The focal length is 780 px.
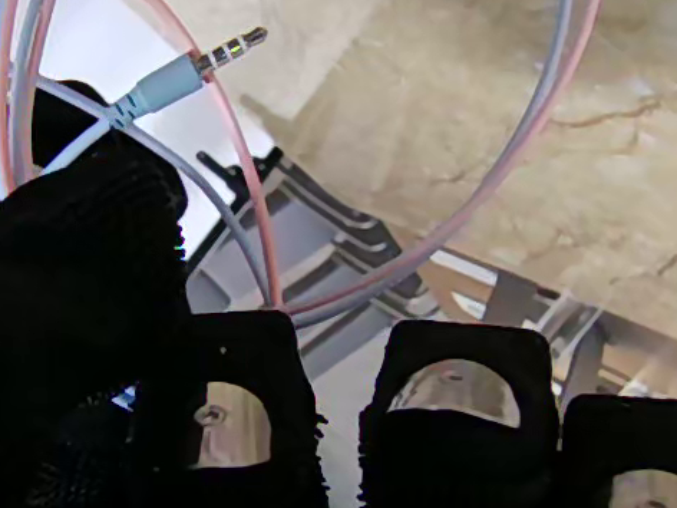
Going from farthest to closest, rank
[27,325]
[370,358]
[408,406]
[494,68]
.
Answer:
[370,358] → [494,68] → [408,406] → [27,325]

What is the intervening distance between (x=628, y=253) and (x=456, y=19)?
19.9cm

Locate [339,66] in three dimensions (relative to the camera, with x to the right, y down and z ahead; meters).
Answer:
(-0.001, -0.126, 0.540)

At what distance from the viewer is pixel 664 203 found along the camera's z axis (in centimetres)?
40.1

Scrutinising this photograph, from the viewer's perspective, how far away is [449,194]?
0.63 meters

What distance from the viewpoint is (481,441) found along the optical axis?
3.60 inches

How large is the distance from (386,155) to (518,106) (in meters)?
0.24

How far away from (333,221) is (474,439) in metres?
0.88

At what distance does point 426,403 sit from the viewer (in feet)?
0.31

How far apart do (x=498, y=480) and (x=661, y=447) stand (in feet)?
0.06

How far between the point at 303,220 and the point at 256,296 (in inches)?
4.53

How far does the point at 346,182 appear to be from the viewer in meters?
0.83

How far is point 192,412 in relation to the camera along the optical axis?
0.311ft

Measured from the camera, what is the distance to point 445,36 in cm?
39.7

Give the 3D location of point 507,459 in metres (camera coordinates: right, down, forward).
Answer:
(0.019, 0.024, 0.090)

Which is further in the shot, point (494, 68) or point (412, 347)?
point (494, 68)

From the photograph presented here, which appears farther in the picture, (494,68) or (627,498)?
(494,68)

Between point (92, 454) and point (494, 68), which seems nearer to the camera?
point (92, 454)

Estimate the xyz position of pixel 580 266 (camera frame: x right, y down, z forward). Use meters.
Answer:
(0.168, 0.010, 0.568)

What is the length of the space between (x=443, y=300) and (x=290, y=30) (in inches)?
14.53

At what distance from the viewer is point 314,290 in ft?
3.13

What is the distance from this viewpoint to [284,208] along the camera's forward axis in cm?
101.4

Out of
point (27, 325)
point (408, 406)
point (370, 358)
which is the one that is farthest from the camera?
point (370, 358)
